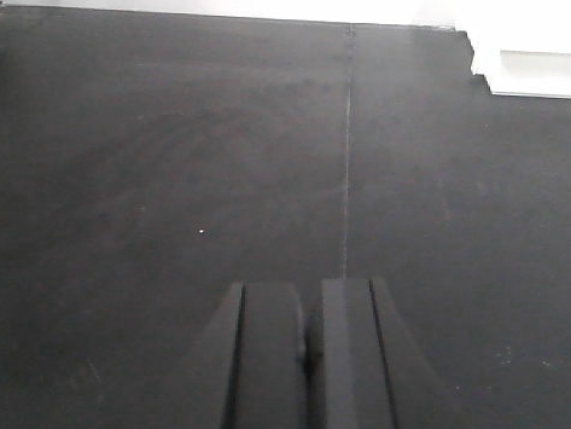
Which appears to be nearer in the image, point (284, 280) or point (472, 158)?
point (284, 280)

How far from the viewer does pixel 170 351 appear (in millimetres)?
308

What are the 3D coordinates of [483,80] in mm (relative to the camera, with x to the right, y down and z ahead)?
(201, -136, 591)

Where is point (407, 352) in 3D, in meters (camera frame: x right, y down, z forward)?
(0.018, 0.020, 0.090)

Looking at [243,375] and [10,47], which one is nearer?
[243,375]

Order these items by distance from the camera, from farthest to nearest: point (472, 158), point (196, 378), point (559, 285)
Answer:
point (472, 158) > point (559, 285) > point (196, 378)

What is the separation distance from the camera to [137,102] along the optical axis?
1.771 ft

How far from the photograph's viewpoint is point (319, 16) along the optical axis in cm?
74.6

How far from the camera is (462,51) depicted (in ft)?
2.15

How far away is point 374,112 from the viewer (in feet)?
1.73

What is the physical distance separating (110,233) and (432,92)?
33.8 centimetres

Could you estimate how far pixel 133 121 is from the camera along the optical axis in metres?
0.51

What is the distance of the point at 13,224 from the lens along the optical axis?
1.281 feet

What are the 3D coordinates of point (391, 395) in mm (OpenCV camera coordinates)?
(14, 24, 80)

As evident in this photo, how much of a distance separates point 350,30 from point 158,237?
1.430 feet

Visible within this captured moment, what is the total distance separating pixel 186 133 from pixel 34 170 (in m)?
0.12

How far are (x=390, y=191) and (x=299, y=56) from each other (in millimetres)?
270

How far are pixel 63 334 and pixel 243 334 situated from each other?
0.25m

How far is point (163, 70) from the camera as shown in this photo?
0.60 metres

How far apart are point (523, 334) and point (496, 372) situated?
3.3cm

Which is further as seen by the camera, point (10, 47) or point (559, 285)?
point (10, 47)

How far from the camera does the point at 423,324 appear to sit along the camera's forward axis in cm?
32.3

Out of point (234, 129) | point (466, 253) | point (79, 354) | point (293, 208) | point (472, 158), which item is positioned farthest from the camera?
point (234, 129)
